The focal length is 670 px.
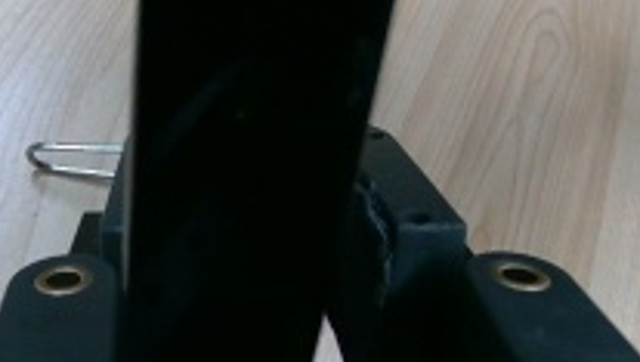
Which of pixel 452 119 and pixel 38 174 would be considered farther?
pixel 452 119

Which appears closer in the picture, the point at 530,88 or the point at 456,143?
the point at 456,143

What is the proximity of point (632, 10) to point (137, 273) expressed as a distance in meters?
0.31

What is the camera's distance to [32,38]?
0.721 feet

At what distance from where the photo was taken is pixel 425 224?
0.08m

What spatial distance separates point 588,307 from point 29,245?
0.513 ft

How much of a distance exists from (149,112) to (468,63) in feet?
0.75

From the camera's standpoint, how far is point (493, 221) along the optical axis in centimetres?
24.0

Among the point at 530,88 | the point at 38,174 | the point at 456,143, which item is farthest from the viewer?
the point at 530,88

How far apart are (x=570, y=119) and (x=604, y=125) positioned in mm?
14

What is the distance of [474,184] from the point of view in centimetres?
24.6

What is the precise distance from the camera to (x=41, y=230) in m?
0.19

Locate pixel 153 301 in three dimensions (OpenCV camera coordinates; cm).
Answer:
(-1.8, 1.3, 7.1)

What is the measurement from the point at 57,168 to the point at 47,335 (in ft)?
0.48

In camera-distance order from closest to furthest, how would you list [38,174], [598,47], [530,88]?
1. [38,174]
2. [530,88]
3. [598,47]

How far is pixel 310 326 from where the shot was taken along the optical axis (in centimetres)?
7.5

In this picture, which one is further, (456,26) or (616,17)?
(616,17)

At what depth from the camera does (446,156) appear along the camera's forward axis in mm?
248

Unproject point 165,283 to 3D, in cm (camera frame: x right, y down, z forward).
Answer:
(-1.7, 1.1, 7.0)

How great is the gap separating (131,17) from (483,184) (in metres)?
0.14

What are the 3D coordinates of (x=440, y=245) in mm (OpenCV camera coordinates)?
(14, 8, 81)

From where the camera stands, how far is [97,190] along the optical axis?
20.0 centimetres

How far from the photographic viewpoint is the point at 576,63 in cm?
29.5
